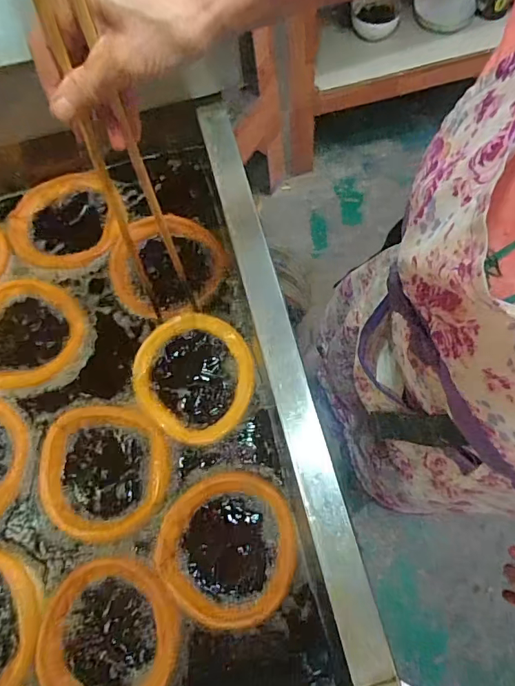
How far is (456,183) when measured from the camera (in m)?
0.213

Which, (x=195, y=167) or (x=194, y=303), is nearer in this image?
(x=194, y=303)

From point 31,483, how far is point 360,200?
133.8 cm

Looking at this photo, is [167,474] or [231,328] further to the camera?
[231,328]

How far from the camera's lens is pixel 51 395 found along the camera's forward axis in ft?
2.031

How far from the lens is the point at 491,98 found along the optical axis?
8.43 inches

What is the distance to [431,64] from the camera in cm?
133.5

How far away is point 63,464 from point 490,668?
3.844 ft

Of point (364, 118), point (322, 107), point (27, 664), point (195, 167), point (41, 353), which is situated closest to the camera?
point (27, 664)

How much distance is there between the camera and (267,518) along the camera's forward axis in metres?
0.533

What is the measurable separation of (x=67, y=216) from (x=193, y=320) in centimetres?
27.9

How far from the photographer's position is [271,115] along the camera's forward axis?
132.7cm

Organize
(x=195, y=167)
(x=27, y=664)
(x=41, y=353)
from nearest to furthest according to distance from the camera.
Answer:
(x=27, y=664) < (x=41, y=353) < (x=195, y=167)

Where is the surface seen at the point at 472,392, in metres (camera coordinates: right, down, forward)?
(0.120, 0.028, 0.243)

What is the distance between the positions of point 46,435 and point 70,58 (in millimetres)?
442

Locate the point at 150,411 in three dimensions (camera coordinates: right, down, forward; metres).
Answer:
(-0.137, 0.091, 0.589)

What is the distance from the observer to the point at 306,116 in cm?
142.4

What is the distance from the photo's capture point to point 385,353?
1.716ft

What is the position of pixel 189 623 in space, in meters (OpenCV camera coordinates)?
(-0.076, 0.318, 0.496)

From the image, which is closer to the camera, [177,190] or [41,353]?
[41,353]

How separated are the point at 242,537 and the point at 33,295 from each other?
0.451 metres

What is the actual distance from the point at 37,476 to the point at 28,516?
1.94 inches

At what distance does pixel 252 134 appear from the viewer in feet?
4.389
